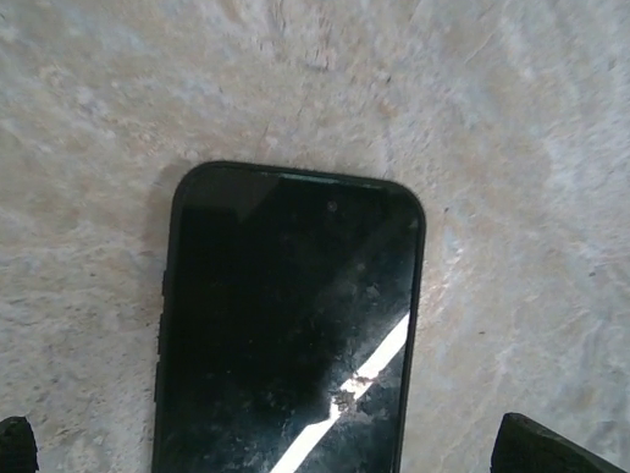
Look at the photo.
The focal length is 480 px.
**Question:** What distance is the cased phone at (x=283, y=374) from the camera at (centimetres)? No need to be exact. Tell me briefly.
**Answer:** It's roughly 14 centimetres from the lens.

